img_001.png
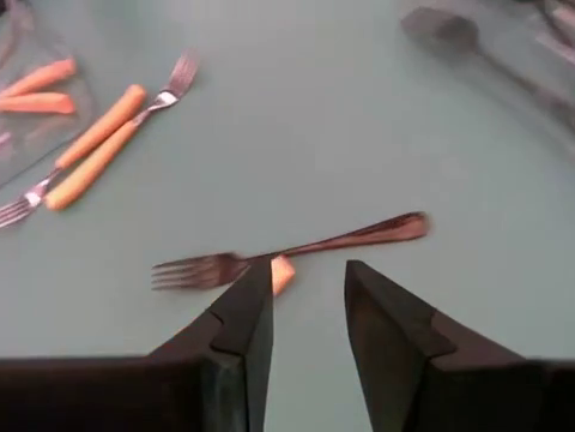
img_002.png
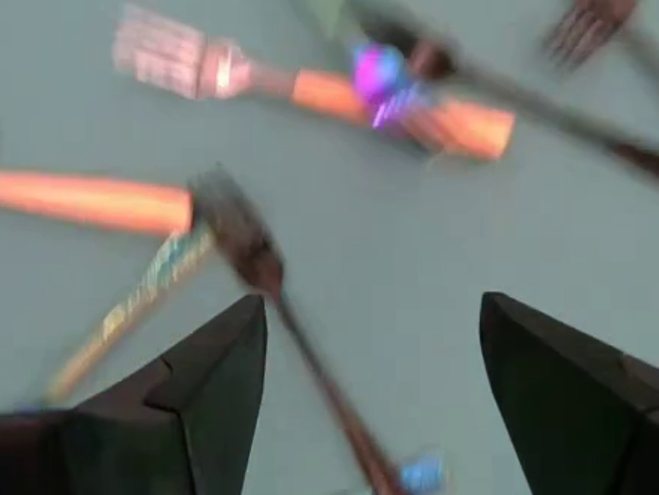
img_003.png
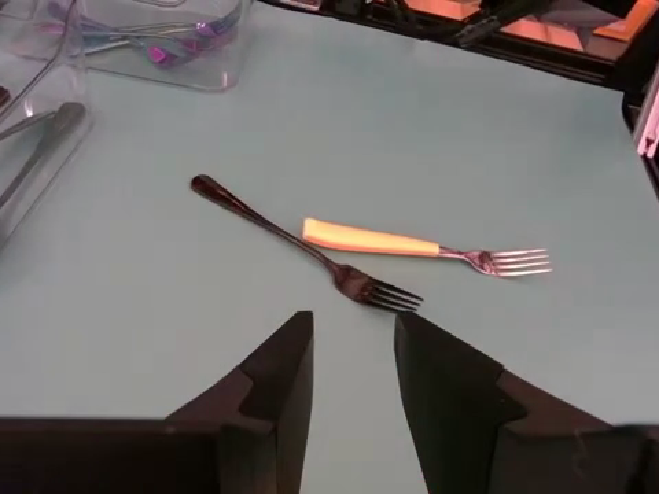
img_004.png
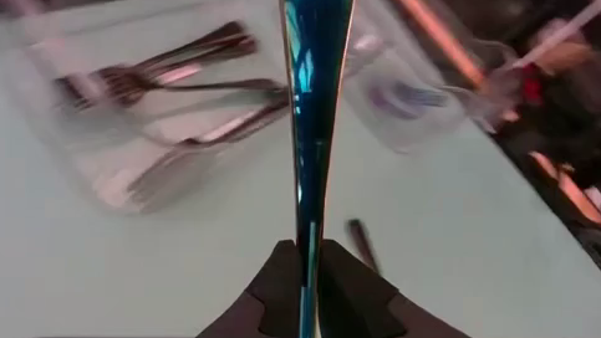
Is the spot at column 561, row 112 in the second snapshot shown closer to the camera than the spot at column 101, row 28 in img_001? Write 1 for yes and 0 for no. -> 1
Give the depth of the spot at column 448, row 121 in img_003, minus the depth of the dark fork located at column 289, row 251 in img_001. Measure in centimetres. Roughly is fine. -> 18 cm
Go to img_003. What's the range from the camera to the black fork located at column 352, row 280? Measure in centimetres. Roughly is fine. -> 33 cm
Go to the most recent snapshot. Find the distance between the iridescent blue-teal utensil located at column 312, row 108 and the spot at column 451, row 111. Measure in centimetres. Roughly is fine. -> 52 cm
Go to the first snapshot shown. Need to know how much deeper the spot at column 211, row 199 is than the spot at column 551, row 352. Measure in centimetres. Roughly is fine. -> 10 cm
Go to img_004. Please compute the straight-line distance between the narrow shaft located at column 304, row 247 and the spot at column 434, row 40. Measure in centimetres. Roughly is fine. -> 61 cm
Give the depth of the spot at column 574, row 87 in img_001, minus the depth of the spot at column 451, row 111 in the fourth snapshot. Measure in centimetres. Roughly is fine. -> -28 cm
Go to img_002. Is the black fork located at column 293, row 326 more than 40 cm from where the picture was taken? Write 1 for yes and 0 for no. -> 0
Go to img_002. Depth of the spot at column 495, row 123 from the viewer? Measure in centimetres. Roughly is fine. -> 24 cm
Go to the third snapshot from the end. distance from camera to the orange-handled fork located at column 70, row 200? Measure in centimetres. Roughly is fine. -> 24 cm
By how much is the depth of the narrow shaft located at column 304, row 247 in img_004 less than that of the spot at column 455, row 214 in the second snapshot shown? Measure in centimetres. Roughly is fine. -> 16 cm
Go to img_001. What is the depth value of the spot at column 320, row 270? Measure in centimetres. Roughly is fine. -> 29 cm
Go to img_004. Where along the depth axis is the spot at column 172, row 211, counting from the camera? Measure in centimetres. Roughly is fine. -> 27 cm
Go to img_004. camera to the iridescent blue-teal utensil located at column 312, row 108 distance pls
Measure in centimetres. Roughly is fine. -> 9 cm
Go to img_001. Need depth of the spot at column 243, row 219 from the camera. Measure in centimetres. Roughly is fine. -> 32 cm
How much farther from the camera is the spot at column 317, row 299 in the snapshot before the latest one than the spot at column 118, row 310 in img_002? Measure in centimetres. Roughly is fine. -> 7 cm
